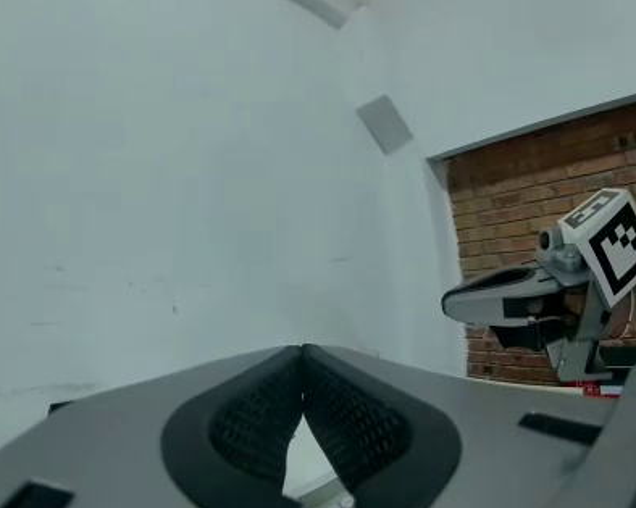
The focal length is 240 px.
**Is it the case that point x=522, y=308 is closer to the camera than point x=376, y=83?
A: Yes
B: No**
A: Yes

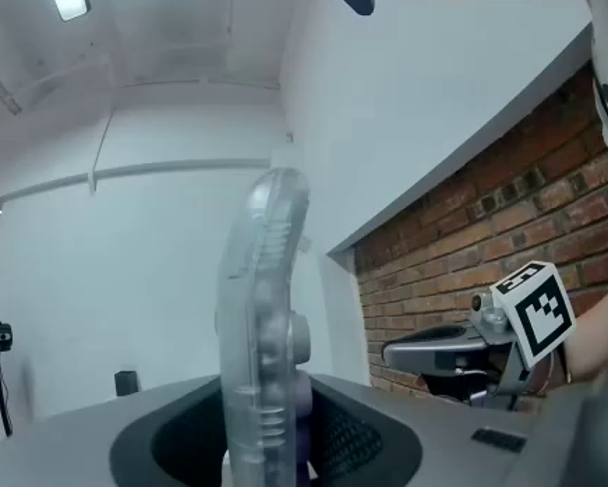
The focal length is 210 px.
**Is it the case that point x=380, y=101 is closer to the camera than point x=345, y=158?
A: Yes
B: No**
A: Yes

